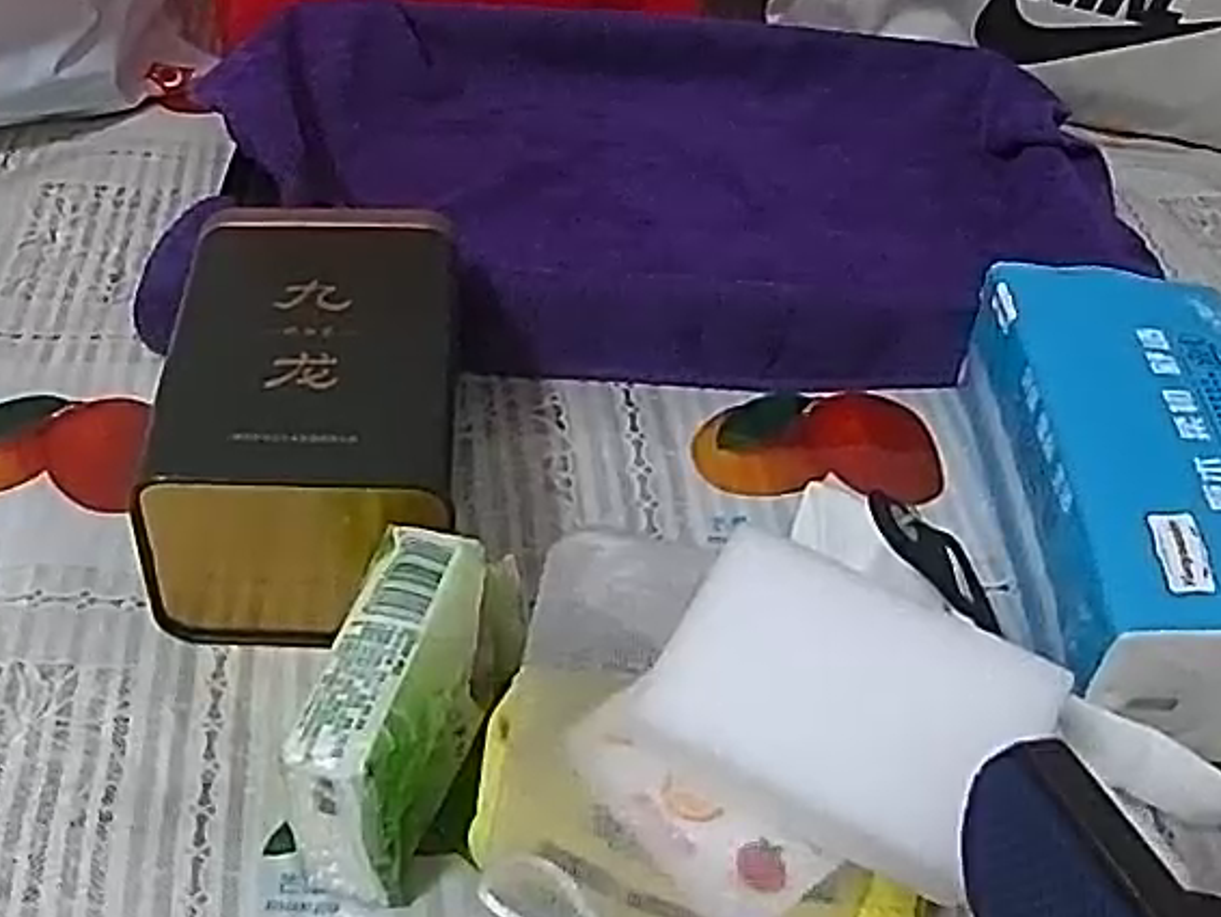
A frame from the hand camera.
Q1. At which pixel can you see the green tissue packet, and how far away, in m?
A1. column 395, row 708, 0.27 m

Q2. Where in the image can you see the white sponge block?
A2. column 838, row 674

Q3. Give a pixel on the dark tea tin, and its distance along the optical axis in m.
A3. column 300, row 417, 0.33 m

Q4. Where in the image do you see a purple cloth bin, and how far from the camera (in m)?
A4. column 652, row 188, 0.53 m

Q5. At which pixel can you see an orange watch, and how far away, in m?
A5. This image doesn't seem to have an orange watch in it.

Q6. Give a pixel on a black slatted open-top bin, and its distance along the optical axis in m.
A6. I can't see the black slatted open-top bin here.

